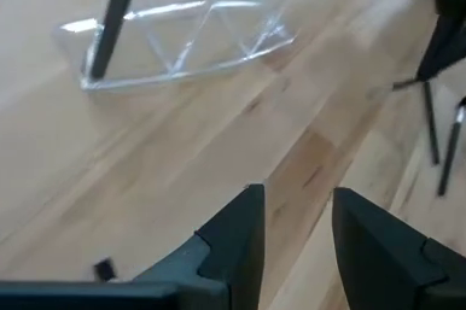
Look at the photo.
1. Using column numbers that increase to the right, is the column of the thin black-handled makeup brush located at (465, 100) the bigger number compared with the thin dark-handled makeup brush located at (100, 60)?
Yes.
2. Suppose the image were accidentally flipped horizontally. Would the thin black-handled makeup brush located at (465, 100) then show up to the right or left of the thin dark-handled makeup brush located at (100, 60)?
Left.
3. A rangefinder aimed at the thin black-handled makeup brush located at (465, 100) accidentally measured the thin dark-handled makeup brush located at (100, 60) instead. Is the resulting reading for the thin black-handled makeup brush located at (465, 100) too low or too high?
Too low.
